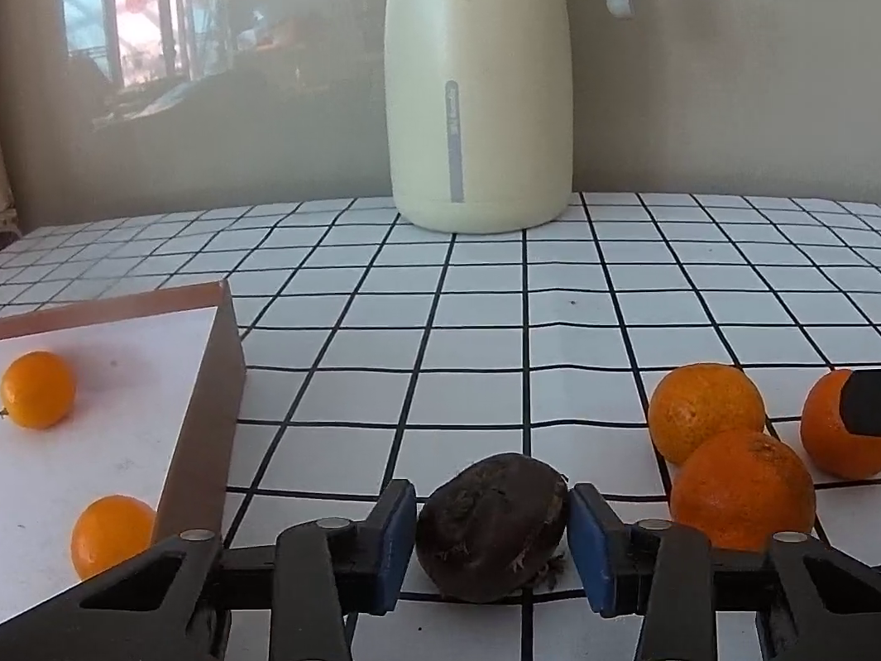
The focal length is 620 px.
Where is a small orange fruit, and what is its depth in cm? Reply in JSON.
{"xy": [845, 455], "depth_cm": 17.9}
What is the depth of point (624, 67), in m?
0.47
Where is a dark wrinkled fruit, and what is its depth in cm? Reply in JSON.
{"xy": [491, 529], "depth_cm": 13.2}
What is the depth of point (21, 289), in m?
0.38
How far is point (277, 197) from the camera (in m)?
0.54
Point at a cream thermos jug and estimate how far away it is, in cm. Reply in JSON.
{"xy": [477, 48], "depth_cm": 35.4}
